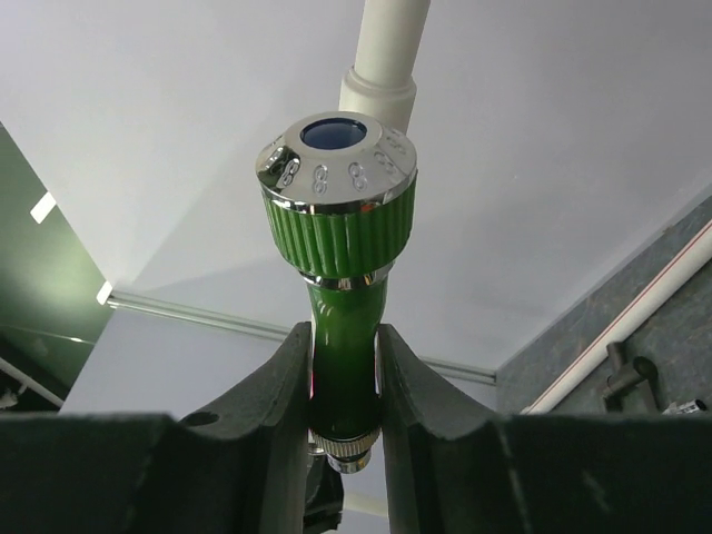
<question>Find the depth of pixel 277,154.</question>
<answer>10.0 centimeters.</answer>
<question>What's the camera depth reading for pixel 396,417?</question>
<answer>8.8 centimeters.</answer>
<question>I'd like the distance from the camera to pixel 438,512.</question>
<answer>6.1 centimeters.</answer>
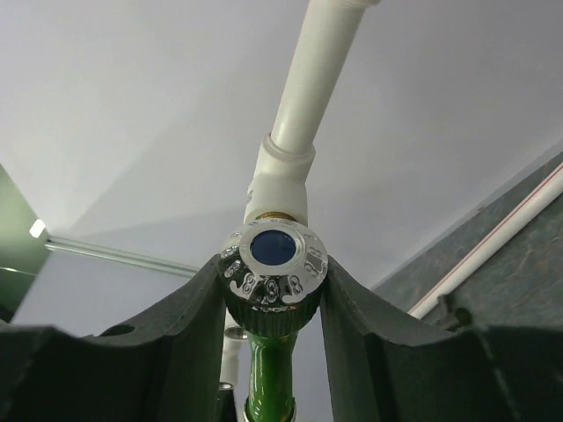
<question>Find the depth of pixel 479,217.</question>
<answer>59.0 centimeters.</answer>
<question>What's the camera depth reading for pixel 543,31?</question>
<answer>37.1 centimeters.</answer>
<question>I'd like the distance from the camera to pixel 128,189.</question>
<answer>75.0 centimeters.</answer>
